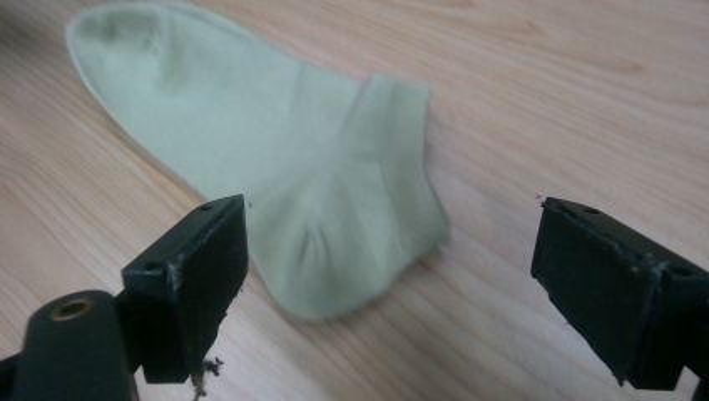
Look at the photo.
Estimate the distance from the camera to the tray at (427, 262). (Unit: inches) I can't find the tray in this picture.
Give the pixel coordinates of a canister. I don't see any canister in this image.
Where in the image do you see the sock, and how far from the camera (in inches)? (285, 182), 5.8 inches
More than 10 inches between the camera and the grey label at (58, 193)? I'd need a view that shows the grey label, and this one doesn't.
